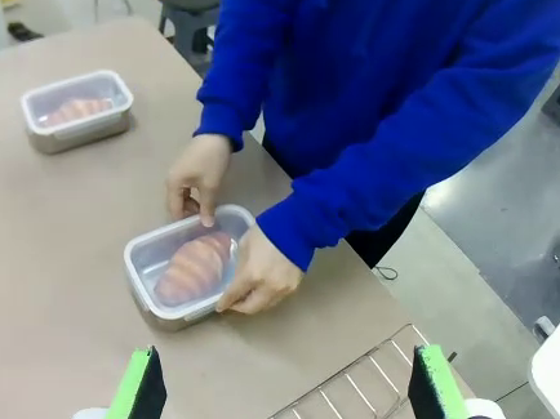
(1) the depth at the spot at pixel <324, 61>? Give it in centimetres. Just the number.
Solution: 63.6
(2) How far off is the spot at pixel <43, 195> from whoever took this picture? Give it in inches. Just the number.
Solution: 27.1
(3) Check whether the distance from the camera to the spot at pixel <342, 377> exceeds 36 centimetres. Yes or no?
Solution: Yes
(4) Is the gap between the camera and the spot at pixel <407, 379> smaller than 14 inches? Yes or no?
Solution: No
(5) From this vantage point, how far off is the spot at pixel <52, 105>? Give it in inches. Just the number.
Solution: 31.5
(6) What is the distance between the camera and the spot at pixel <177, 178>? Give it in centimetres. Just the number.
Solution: 61.7
